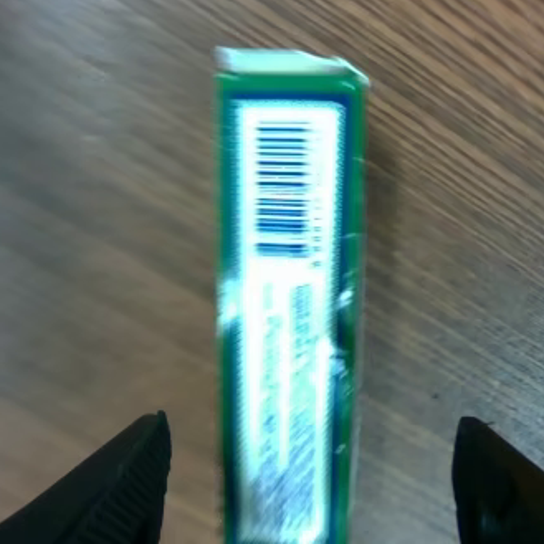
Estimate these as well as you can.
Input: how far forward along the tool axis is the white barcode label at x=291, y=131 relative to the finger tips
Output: About 1.2 centimeters.
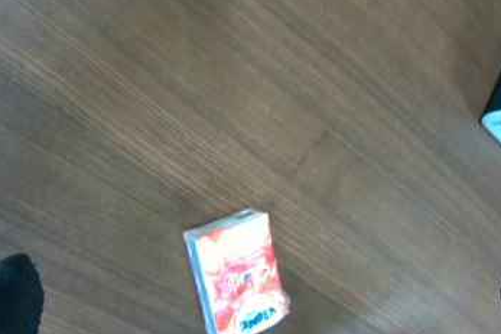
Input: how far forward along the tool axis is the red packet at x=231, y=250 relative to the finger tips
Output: About 15.4 centimeters.
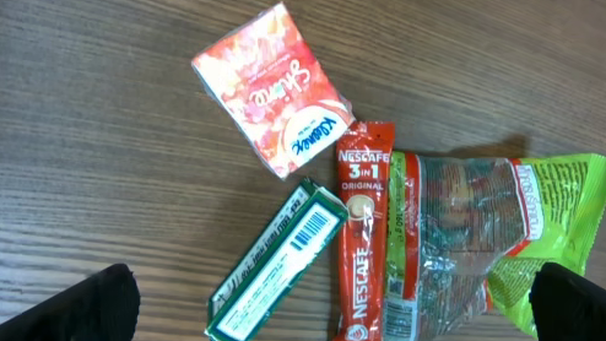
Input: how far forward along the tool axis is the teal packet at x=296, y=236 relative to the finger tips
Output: About 9.6 centimeters.
